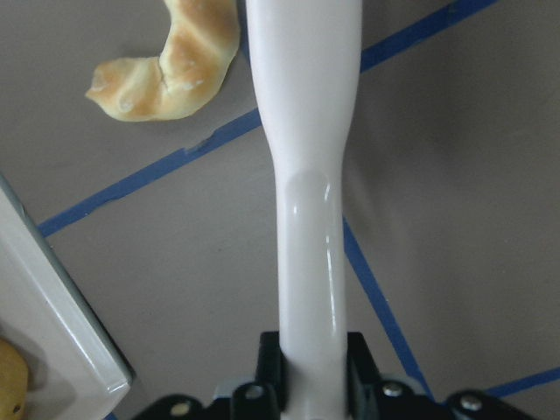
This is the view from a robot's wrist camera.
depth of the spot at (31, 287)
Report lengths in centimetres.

approximately 29.4 cm

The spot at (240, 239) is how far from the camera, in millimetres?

approximately 264 mm

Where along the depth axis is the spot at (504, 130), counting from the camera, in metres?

approximately 0.225 m

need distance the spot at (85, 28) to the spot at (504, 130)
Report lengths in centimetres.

approximately 24.3 cm

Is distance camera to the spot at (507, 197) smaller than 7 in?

no

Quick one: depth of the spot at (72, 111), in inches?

approximately 9.8 in

